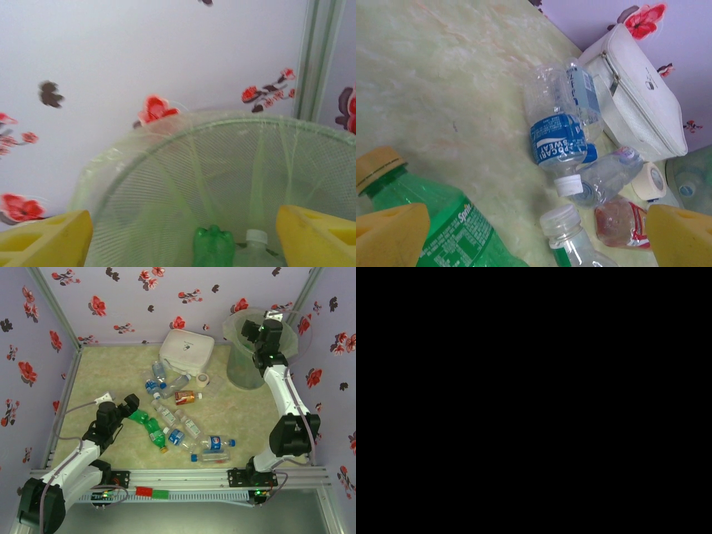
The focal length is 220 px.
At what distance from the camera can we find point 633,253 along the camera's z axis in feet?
1.10

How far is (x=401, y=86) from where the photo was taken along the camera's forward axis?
0.672 feet

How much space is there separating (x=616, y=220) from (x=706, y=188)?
1.033 ft

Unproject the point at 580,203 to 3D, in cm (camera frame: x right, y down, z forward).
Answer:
(5.6, 8.5, 26.4)

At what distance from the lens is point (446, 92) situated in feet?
0.77

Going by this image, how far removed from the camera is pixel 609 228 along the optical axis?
0.29 m

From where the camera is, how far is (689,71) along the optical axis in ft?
1.83

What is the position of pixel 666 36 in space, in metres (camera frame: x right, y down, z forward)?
(0.304, -0.222, 0.498)

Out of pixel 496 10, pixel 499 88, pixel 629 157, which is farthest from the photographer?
pixel 496 10

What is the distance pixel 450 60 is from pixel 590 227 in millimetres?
277

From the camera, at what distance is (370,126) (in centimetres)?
17.6

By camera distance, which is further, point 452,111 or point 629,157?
point 629,157

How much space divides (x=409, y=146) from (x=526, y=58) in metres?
0.23

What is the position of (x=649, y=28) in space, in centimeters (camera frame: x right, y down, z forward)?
(26.0, -23.7, 48.9)

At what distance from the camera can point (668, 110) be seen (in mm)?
447

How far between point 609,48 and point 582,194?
23.5 centimetres

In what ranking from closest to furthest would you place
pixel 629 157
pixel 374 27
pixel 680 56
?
pixel 374 27, pixel 629 157, pixel 680 56

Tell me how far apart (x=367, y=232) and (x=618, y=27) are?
19.87 inches

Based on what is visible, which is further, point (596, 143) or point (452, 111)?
point (596, 143)

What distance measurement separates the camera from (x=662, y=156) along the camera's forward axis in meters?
0.40

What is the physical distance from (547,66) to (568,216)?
0.18 m

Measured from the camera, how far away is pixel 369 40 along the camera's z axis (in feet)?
0.66
